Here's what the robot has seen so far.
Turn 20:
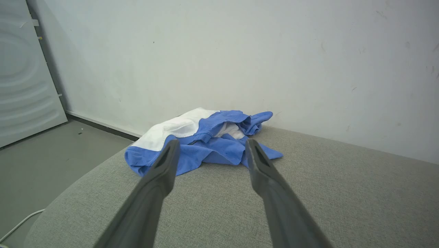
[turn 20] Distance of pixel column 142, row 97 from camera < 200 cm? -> yes
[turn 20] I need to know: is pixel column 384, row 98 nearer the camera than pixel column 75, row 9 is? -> yes
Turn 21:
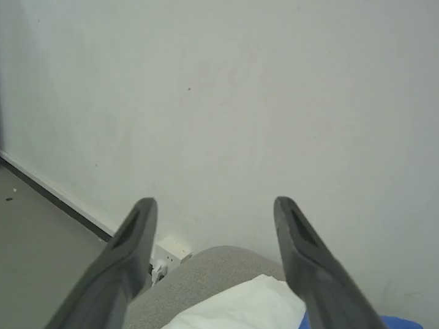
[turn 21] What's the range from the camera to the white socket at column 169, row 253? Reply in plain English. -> The camera sees the white socket at column 169, row 253 at a depth of 82.4 cm.
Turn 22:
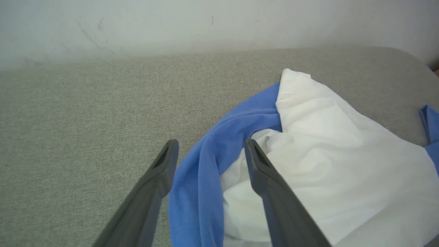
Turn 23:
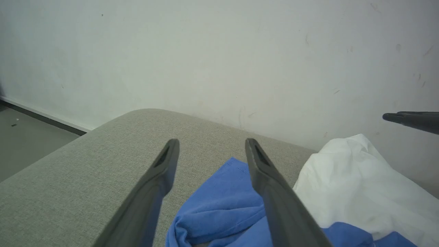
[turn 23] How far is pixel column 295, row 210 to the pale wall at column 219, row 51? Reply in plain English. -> distance from pixel column 295, row 210 to the pale wall at column 219, row 51 is roughly 49.3 cm
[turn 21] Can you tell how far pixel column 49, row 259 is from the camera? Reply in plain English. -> Pixel column 49, row 259 has a depth from the camera of 91.8 cm.
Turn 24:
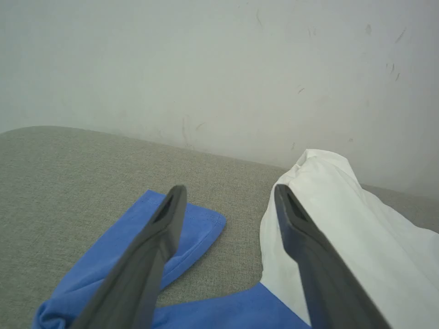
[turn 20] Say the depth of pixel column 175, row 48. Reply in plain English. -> The estimated depth of pixel column 175, row 48 from the camera is 69.5 cm.
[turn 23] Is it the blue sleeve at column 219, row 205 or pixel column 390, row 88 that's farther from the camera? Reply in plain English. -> Between the blue sleeve at column 219, row 205 and pixel column 390, row 88, the more distant from the lens is pixel column 390, row 88.
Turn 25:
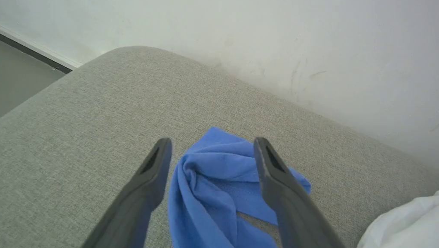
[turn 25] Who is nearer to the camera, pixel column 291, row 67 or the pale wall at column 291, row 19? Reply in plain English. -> Checking pixel column 291, row 67 against the pale wall at column 291, row 19, the one with less depth is the pale wall at column 291, row 19.
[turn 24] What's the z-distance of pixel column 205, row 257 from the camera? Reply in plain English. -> The picture puts pixel column 205, row 257 at a depth of 22.2 cm.
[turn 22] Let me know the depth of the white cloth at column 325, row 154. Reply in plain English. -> The white cloth at column 325, row 154 appears at a camera distance of 20.1 cm.
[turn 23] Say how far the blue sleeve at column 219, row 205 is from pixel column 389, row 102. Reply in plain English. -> Measured point to point, the blue sleeve at column 219, row 205 and pixel column 389, row 102 are 50.7 cm apart.
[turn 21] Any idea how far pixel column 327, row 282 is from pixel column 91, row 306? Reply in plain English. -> Straight-line distance, pixel column 327, row 282 to pixel column 91, row 306: 5.4 cm.
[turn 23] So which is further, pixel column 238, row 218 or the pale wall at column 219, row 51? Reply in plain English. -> Seen from the camera, of pixel column 238, row 218 and the pale wall at column 219, row 51 the further one is the pale wall at column 219, row 51.
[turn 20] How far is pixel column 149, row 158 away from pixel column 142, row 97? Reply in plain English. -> Taking depth into account, pixel column 149, row 158 and pixel column 142, row 97 are 65.4 cm apart.
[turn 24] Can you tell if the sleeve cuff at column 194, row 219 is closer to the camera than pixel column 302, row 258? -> no
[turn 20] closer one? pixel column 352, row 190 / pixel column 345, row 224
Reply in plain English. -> Comparing how far pixel column 352, row 190 and pixel column 345, row 224 are from the camera, the nearer is pixel column 345, row 224.
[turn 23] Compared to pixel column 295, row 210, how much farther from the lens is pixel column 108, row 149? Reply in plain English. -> With pixel column 295, row 210 set to zero depth, pixel column 108, row 149 sits at 24.4 cm.
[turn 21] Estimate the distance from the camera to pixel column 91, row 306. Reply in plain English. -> Along the camera's viewing axis, pixel column 91, row 306 is 6.6 cm out.
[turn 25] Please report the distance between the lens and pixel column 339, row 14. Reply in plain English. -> Looking through the camera, pixel column 339, row 14 is about 31.0 cm away.
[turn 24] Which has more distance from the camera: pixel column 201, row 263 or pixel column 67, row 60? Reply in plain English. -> Of pixel column 67, row 60 and pixel column 201, row 263, the more distant from the viewpoint is pixel column 67, row 60.
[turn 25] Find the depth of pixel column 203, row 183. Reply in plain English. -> The estimated depth of pixel column 203, row 183 from the camera is 20.4 cm.
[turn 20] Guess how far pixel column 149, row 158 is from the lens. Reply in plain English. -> Looking through the camera, pixel column 149, row 158 is about 32.7 cm away.
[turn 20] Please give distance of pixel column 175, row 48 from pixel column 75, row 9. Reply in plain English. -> In the real scene, pixel column 175, row 48 and pixel column 75, row 9 are separated by 64.0 cm, point to point.
